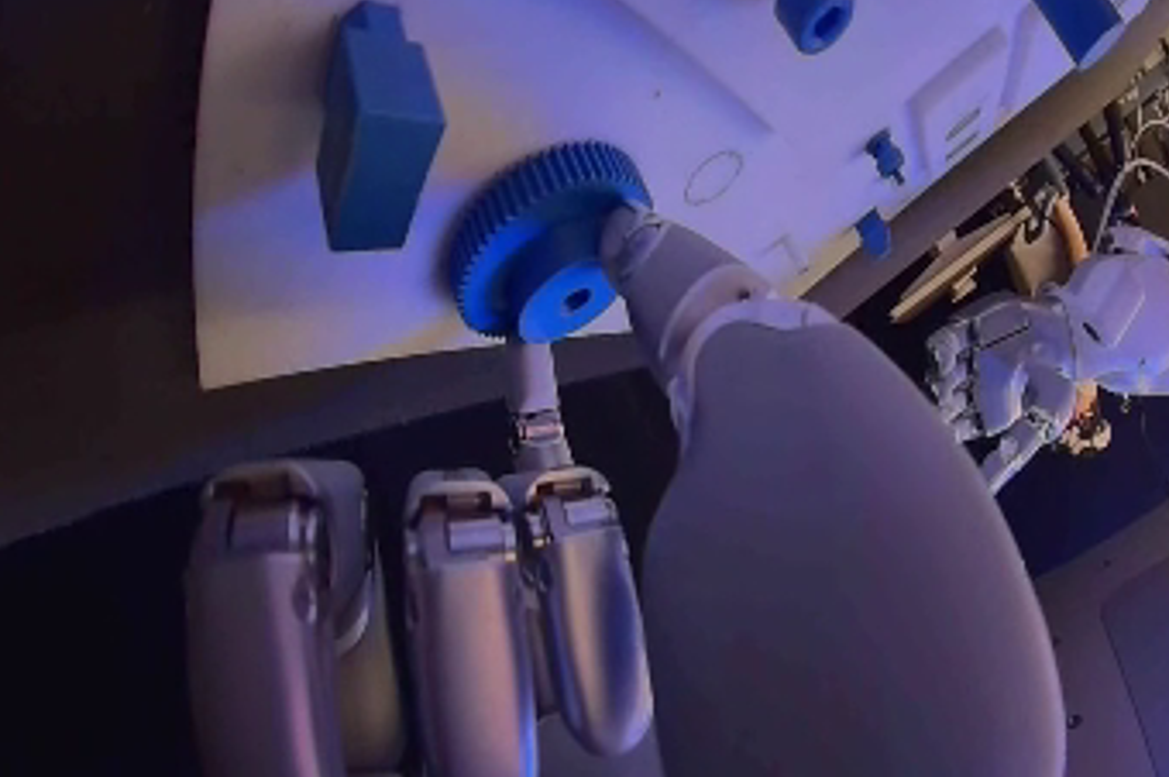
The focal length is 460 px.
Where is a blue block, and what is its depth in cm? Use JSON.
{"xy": [376, 125], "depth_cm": 4.6}
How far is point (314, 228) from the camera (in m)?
0.077
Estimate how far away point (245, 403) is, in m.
0.112
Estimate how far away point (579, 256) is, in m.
0.111
